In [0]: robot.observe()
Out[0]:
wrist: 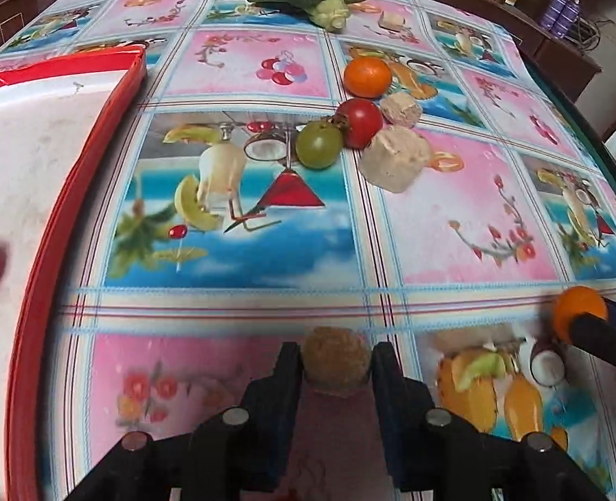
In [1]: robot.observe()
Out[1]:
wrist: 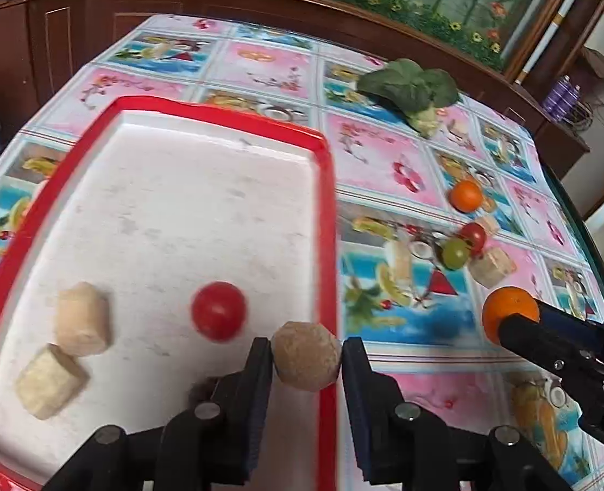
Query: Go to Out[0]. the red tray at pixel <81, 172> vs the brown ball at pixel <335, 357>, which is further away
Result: red tray
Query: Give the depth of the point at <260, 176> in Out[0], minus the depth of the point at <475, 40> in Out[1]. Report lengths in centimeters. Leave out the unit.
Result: -87.5
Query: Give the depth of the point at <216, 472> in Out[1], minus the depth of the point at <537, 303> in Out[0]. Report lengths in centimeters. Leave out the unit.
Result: -10.5
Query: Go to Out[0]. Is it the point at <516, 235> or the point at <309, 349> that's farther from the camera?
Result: point at <516, 235>
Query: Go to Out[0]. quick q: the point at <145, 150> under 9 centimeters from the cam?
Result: No.
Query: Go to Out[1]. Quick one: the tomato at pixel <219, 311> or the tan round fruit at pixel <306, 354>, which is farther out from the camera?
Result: tomato
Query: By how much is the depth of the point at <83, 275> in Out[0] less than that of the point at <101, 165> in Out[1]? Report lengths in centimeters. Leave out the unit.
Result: 9.6
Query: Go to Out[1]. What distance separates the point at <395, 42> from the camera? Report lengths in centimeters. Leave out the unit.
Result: 106.1
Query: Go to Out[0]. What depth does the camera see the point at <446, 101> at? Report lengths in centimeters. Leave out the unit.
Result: 26.5
